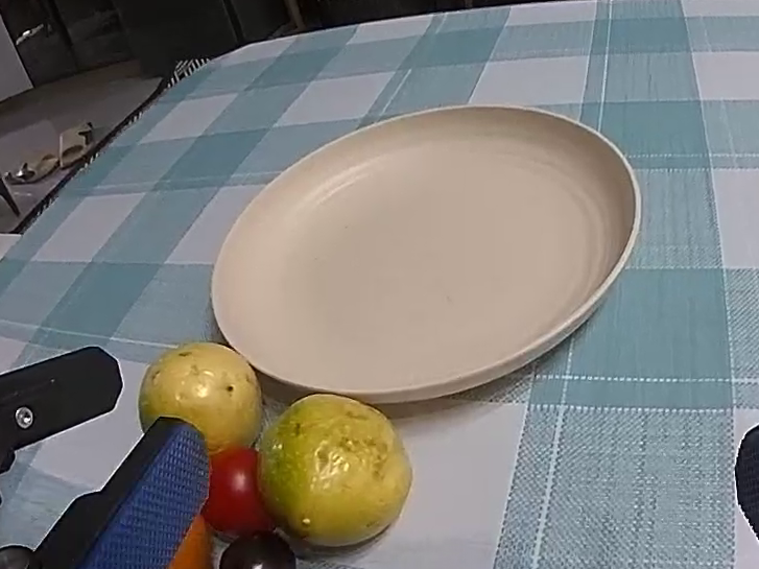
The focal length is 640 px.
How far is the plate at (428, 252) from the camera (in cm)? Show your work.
Physical span ≈ 20.1 cm
Edge pixels: (218, 324), (637, 184)
Apparent span = √((637 − 218)² + (324 − 184)²) = 442 px
Depth = focal length × physical span / apparent span = 640 × 20.1 / 442 = 29.1 cm
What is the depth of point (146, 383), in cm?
21.1
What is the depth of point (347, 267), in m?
0.316
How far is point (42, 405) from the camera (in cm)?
13.0
